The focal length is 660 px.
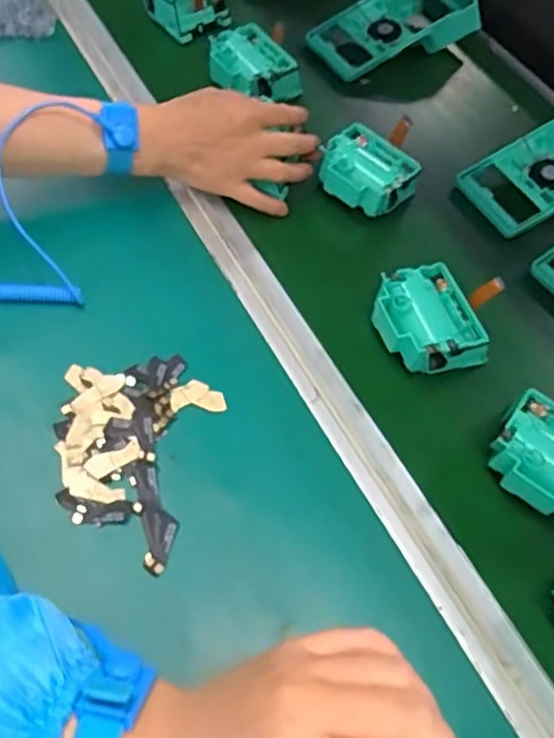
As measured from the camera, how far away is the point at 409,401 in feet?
1.600

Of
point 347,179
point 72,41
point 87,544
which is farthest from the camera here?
point 72,41

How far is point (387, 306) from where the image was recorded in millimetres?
491

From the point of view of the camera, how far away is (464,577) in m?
0.424

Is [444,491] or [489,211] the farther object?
[489,211]

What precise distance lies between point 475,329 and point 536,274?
0.425 feet

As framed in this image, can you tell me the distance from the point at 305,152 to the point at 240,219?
3.13 inches

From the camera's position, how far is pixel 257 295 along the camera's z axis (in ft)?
1.668

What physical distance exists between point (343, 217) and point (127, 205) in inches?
7.38

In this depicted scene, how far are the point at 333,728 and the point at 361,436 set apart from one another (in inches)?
9.05

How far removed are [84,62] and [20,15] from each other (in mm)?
73

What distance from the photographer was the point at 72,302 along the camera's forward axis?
1.545ft

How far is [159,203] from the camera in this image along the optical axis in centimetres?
55.2

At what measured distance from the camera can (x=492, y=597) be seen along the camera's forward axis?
16.71 inches

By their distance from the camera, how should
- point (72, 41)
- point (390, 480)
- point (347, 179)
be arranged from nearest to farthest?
point (390, 480), point (347, 179), point (72, 41)

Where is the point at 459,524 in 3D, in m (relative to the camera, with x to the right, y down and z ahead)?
(0.120, 0.103, 0.449)

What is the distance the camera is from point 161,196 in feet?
1.820

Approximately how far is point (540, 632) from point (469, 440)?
0.128 metres

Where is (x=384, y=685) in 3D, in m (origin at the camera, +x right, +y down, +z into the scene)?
(0.042, 0.123, 0.264)

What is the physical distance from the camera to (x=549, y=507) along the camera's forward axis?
43.4 centimetres

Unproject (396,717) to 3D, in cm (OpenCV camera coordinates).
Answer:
(4.5, 13.1, 25.5)

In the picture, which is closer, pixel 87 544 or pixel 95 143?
pixel 87 544

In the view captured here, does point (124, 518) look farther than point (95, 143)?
No
